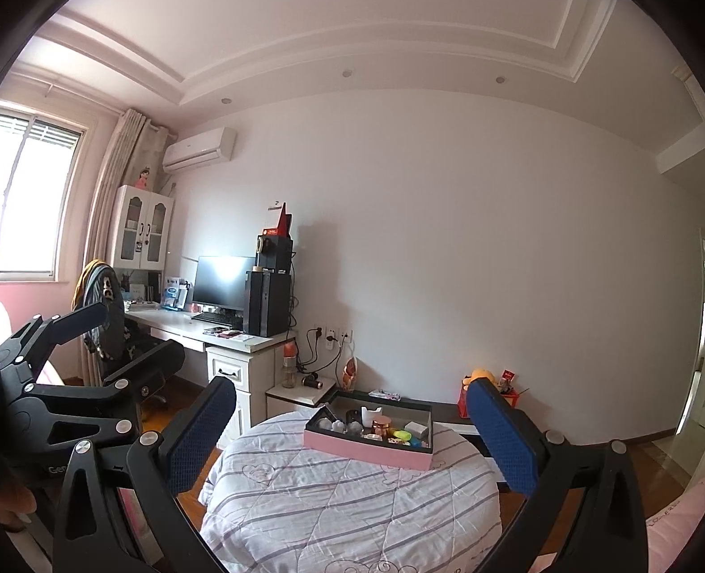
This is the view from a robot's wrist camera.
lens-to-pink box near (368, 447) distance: 50.0 cm.
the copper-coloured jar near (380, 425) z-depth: 58.5 cm.
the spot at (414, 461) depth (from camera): 47.5 cm.
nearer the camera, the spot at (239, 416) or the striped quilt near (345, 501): The striped quilt near (345, 501).
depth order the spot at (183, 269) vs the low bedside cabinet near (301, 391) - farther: The spot at (183, 269).
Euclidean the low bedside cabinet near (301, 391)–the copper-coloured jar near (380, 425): 101.0 cm.
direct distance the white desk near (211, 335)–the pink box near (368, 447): 119.5 cm.
